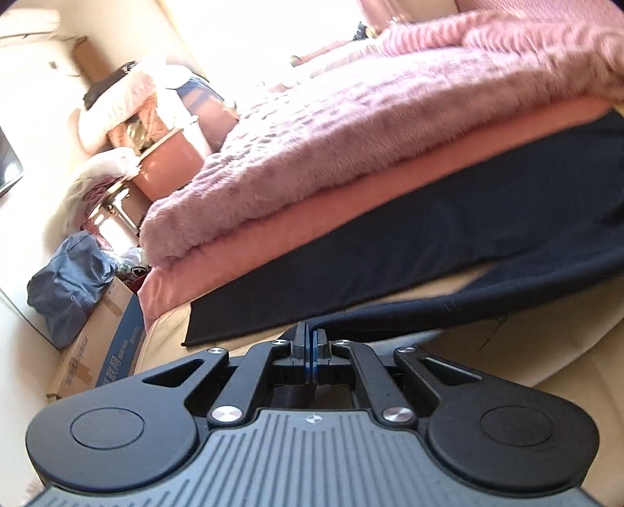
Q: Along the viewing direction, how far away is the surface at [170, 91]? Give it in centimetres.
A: 152.5 cm
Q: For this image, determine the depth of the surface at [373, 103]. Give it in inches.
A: 19.5 in
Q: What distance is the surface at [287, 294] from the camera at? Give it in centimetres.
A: 38.1 cm
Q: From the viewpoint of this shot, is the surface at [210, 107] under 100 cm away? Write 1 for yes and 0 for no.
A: 0
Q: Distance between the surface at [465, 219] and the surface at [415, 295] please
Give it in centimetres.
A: 11.9 cm
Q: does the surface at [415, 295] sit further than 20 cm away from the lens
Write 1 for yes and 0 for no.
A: 1
